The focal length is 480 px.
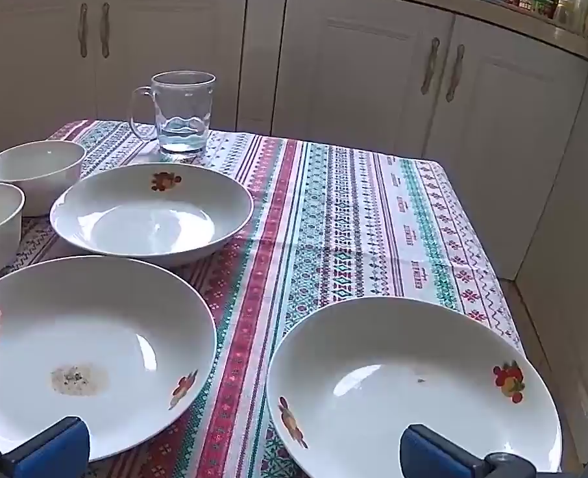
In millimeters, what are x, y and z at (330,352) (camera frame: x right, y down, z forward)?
(24, 71, 301)

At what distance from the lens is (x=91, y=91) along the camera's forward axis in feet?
3.688

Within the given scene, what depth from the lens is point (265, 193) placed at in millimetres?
522

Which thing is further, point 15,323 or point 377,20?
point 377,20

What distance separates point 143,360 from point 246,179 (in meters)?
0.300

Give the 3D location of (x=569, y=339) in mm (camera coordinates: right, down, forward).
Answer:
(631, 202, 955)

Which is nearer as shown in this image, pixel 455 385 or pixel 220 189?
pixel 455 385

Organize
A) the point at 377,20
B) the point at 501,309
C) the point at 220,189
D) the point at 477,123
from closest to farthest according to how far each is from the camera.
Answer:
the point at 501,309
the point at 220,189
the point at 377,20
the point at 477,123

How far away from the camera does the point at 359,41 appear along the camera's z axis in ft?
3.393

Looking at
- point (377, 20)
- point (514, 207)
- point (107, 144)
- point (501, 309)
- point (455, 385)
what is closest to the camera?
point (455, 385)

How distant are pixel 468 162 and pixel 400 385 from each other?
972 mm

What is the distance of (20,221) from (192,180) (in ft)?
0.592

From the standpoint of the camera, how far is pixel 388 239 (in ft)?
1.539

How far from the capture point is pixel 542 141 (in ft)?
3.597

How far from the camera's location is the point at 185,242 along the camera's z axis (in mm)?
419

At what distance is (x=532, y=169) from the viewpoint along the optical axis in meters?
1.134

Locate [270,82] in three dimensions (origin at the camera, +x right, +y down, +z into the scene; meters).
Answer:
(-0.048, -0.370, 1.098)

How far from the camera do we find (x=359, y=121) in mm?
1132

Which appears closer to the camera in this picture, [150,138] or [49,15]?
[150,138]

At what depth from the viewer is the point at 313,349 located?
294mm

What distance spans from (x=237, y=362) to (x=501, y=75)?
1.017 metres

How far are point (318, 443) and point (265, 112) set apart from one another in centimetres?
98.4

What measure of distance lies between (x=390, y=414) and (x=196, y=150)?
42.6 centimetres
